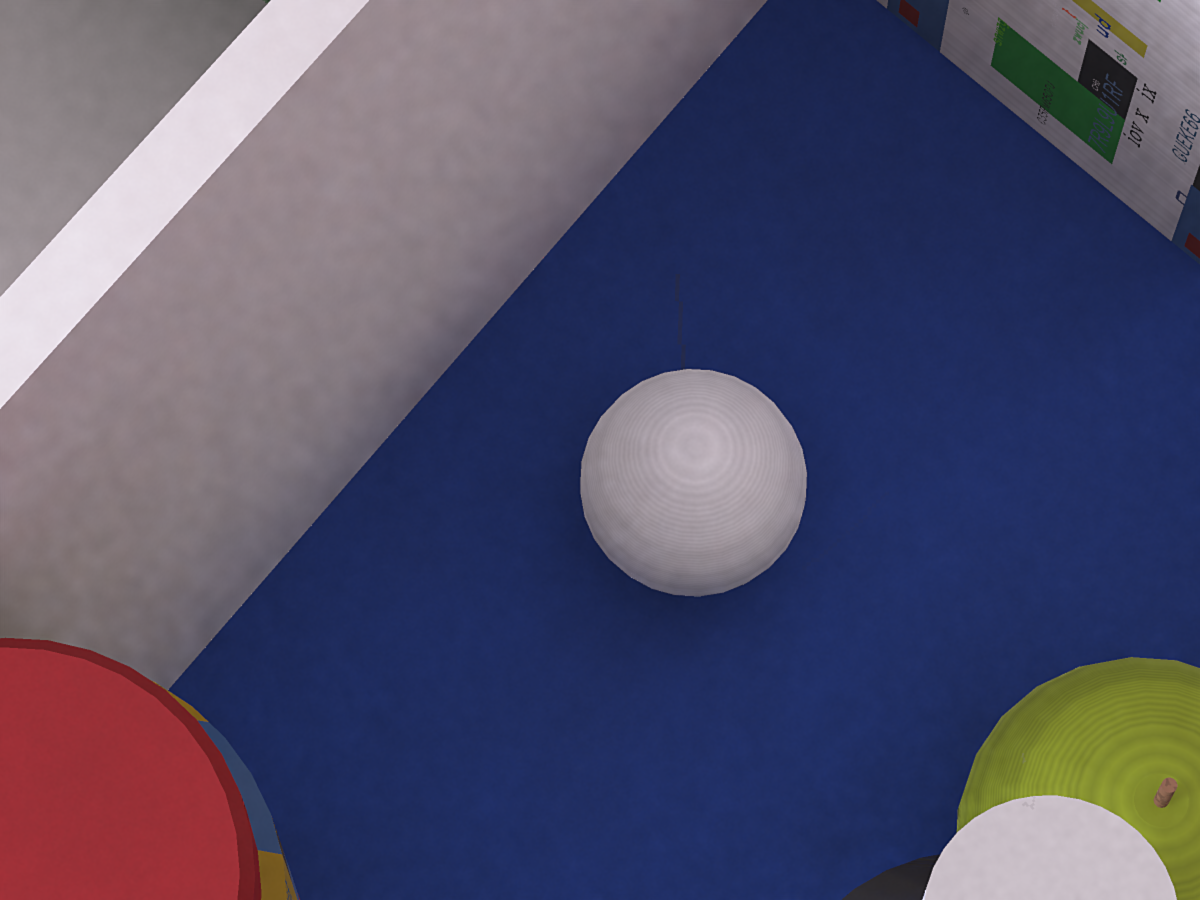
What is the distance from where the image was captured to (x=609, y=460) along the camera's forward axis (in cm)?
70.3

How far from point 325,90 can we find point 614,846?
17.9 cm

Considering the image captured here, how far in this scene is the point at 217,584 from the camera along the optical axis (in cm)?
70.8

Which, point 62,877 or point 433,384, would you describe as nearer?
point 62,877

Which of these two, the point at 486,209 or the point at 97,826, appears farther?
the point at 486,209

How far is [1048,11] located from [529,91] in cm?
9.9

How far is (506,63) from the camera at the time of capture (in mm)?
655

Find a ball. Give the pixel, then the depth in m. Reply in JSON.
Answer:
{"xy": [693, 482], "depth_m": 0.695}

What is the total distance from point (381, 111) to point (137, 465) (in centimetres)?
6.7

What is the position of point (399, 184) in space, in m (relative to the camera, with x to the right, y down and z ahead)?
(-0.032, -0.042, 0.648)

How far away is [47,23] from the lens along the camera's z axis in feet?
2.502

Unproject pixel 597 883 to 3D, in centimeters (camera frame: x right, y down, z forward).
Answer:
(0.0, 7.6, 71.3)

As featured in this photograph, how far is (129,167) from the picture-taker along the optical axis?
0.573 metres

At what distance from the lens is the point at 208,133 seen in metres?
0.574

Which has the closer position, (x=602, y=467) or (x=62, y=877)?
(x=62, y=877)

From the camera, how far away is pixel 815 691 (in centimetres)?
72.4

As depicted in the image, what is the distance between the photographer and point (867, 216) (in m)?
0.753

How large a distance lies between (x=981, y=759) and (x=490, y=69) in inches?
5.61
